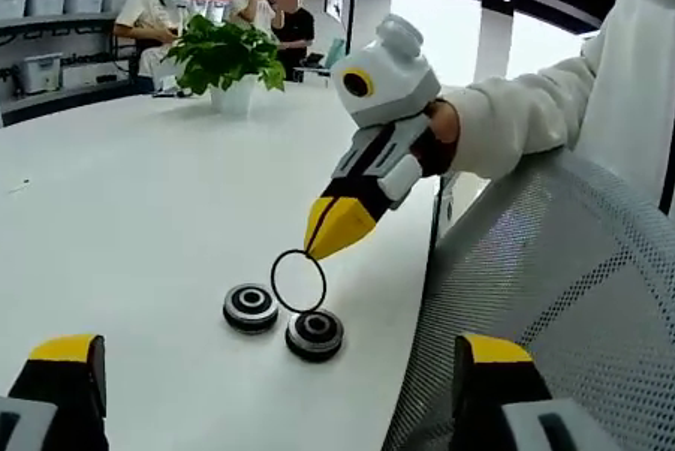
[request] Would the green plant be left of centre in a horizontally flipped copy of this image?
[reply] no
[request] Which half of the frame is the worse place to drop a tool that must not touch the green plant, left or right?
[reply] left
